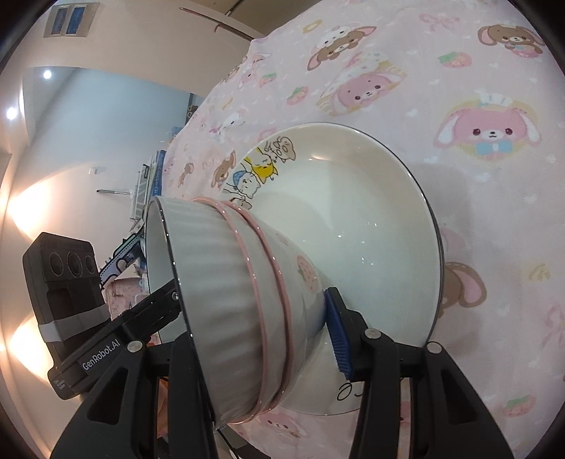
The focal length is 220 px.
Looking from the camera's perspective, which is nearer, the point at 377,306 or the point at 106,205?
the point at 377,306

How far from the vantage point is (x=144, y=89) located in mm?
2262

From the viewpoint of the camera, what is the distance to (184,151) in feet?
1.560

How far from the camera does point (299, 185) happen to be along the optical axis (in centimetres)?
16.5

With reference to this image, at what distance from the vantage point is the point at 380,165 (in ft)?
0.330

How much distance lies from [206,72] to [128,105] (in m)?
1.828

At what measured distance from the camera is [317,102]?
0.185 m

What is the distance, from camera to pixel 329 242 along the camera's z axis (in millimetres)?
152

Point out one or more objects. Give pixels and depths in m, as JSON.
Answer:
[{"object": "plate", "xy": [371, 219], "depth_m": 0.123}]

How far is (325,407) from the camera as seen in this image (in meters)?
0.106

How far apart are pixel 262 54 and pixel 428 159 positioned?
32.6cm

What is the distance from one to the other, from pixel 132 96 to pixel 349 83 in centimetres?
356.2

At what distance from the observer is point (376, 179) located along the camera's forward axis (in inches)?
4.29

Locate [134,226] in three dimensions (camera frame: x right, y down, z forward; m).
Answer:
(-0.462, -0.029, 0.567)

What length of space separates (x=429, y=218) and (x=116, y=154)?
118.58 inches

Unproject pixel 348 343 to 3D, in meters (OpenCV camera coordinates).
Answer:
(0.026, 0.042, 0.074)

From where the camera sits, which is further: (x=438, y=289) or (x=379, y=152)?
(x=379, y=152)

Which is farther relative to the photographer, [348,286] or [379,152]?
[348,286]
